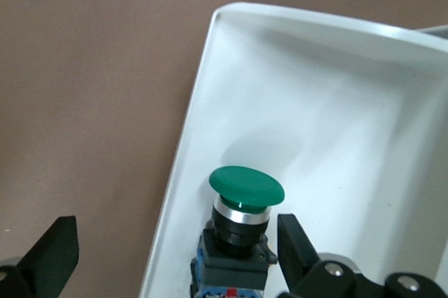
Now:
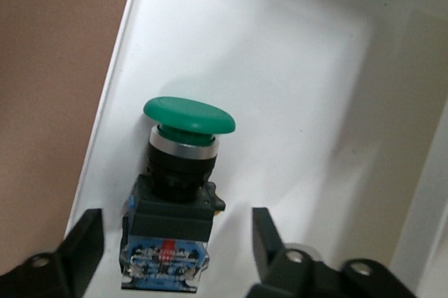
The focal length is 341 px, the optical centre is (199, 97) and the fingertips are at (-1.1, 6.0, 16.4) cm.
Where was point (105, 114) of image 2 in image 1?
[176, 181]
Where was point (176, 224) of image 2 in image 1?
[238, 275]
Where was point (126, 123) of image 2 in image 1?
[193, 186]
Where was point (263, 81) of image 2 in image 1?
[306, 148]
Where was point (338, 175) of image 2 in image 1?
[375, 226]
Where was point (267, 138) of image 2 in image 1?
[310, 196]
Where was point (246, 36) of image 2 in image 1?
[290, 112]
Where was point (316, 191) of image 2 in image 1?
[355, 240]
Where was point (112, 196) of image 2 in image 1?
[180, 246]
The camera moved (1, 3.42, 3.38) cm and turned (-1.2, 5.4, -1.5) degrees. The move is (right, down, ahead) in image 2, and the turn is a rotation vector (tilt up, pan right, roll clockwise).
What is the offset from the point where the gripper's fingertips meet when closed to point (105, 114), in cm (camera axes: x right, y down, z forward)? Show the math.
In image 1: (176, 181)
Lens distortion: small
Corrected for the turn = (176, 181) rotated by (1.2, -5.4, 1.5) degrees = (141, 173)
Shift in y = 173 - 114 = 59 px
Pixels from centre = 173 - 97 = 76 px
Depth = (focal length * move down - pixels from centre * move ahead) / shift = (341 * 3.42 - 76 * 3.38) / 59 = (1166.22 - 256.88) / 59 = 909.34 / 59 = 15.4 cm
Right of the camera = (x - centre x) * depth / focal length = (105 - 199) * 15.4 / 341 = -4.2 cm
Down from the camera = (y - centre y) * depth / focal length = (114 - 97) * 15.4 / 341 = 0.8 cm
Offset = (right, down, depth) - fingertips = (-4.2, 0.8, 15.4) - (-1.1, 6.0, 16.4) = (-3.1, -5.2, -1.0) cm
Between the fingers? no
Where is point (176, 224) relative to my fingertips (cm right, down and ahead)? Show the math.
In image 1: (238, 275)
Lens distortion: small
Corrected for the turn = (238, 275) rotated by (1.2, -5.4, 1.5) degrees = (201, 266)
Shift in y = 266 - 224 = 42 px
Pixels from centre = 266 - 97 = 169 px
Depth = (focal length * move down - pixels from centre * move ahead) / shift = (341 * 3.42 - 169 * 3.38) / 42 = (1166.22 - 571.22) / 42 = 595 / 42 = 14.2 cm
Right of the camera = (x - centre x) * depth / focal length = (176 - 199) * 14.2 / 341 = -1.0 cm
Down from the camera = (y - centre y) * depth / focal length = (224 - 97) * 14.2 / 341 = 5.3 cm
Offset = (right, down, depth) - fingertips = (-1.0, 5.3, 14.2) - (-1.1, 6.0, 16.4) = (0.1, -0.7, -2.2) cm
Between the fingers? yes
